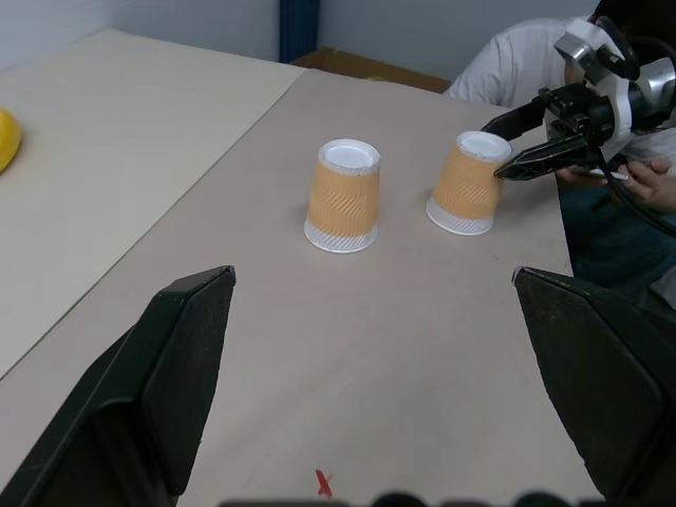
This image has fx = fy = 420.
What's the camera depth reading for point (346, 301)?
0.341 metres

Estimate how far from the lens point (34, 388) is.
0.269 metres

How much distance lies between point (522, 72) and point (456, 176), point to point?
0.598 metres

